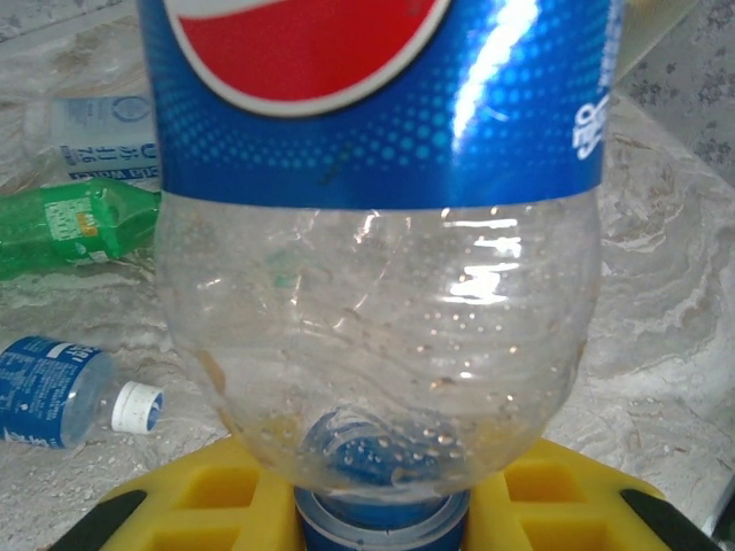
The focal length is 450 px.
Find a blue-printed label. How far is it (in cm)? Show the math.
Pixel: (41, 367)
Endpoints: (32, 443), (53, 340)
Apparent size = √((53 - 32)² + (443 - 340)²) = 105 px
Actual size ≈ 6.0 cm
Distance from the camera = focal length × actual size / apparent size = 450 × 6.0 / 105 = 25.7 cm
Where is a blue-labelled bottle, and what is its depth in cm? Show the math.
Pixel: (62, 390)
Endpoints: (76, 446), (83, 345)
Apparent size = √((83 - 76)² + (446 - 345)²) = 101 px
Actual size ≈ 6.2 cm
Distance from the camera = focal length × actual size / apparent size = 450 × 6.2 / 101 = 27.6 cm
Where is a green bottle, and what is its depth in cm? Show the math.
Pixel: (93, 220)
Endpoints: (70, 183), (84, 263)
Apparent size = √((84 - 70)² + (263 - 183)²) = 81 px
Actual size ≈ 5.7 cm
Distance from the camera = focal length × actual size / apparent size = 450 × 5.7 / 81 = 31.7 cm
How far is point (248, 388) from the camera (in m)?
0.060
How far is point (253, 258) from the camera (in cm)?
6.2
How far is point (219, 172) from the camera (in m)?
0.060
